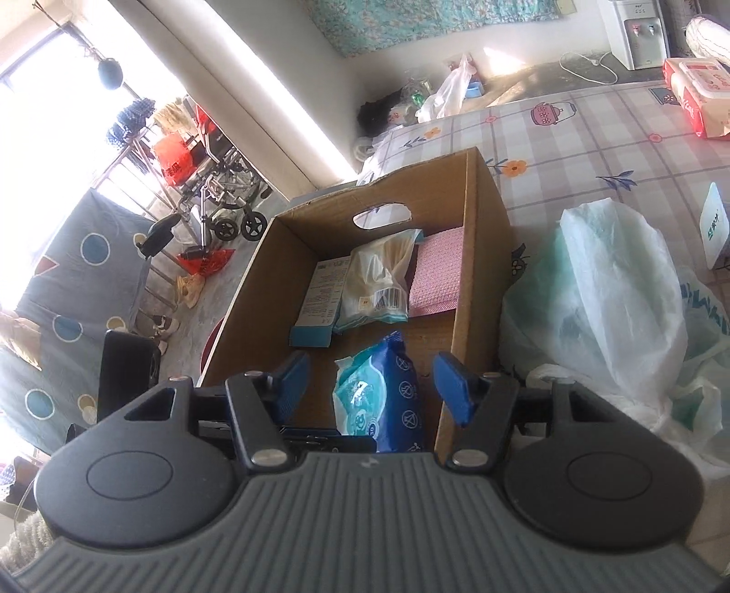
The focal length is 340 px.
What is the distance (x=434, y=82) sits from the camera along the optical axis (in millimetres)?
1671

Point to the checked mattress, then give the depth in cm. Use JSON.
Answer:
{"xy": [570, 137], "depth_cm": 39.5}

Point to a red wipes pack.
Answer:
(694, 96)

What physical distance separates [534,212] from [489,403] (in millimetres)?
354

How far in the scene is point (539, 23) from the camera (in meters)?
1.192

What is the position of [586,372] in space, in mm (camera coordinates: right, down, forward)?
(127, 57, 165)

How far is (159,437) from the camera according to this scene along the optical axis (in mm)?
55

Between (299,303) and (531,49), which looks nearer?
(299,303)

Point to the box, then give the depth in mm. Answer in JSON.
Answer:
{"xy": [484, 237], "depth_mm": 265}

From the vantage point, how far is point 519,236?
36.3cm

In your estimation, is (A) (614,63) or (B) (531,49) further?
(B) (531,49)

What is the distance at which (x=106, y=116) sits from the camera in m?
1.829

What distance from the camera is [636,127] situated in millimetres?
329

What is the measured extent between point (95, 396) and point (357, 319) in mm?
2261

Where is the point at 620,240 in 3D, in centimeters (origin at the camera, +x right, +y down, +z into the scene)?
(16.8, -2.4, 18.2)

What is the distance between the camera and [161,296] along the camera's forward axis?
211.5cm

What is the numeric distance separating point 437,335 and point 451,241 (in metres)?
0.103

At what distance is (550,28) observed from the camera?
1.194m

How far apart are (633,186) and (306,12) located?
6.210ft
